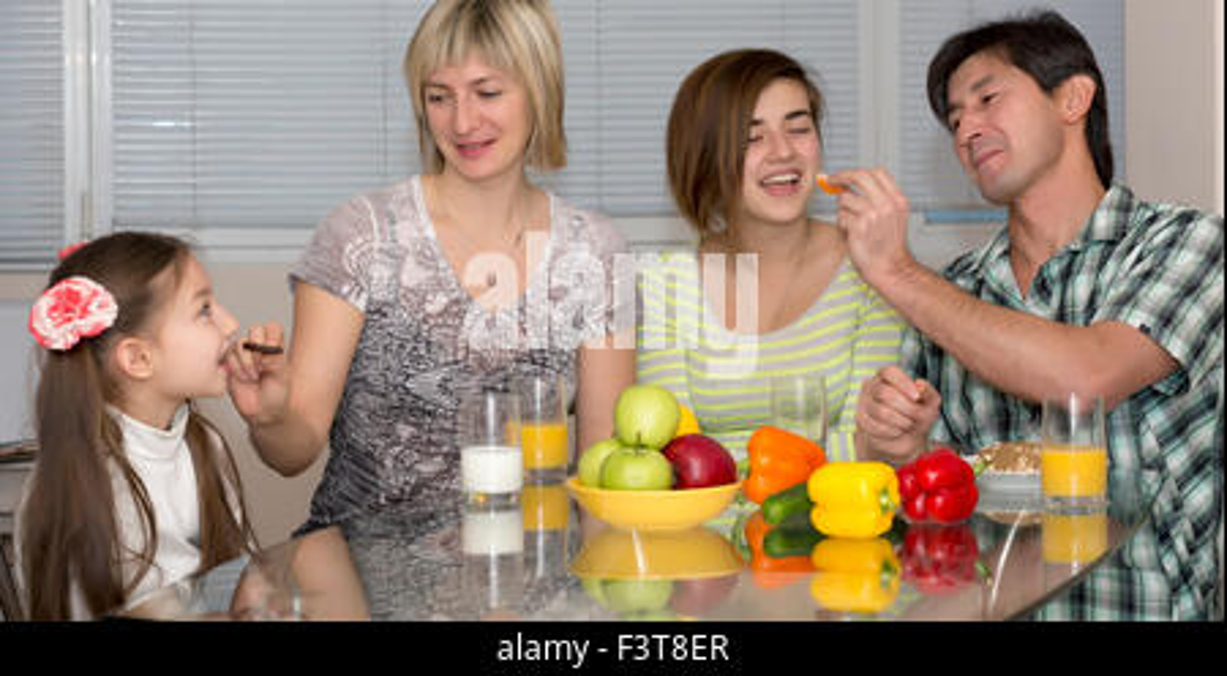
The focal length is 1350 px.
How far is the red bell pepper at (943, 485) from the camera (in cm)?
162.0
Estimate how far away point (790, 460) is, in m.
1.73
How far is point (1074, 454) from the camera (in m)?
1.61
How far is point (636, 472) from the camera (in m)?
1.55
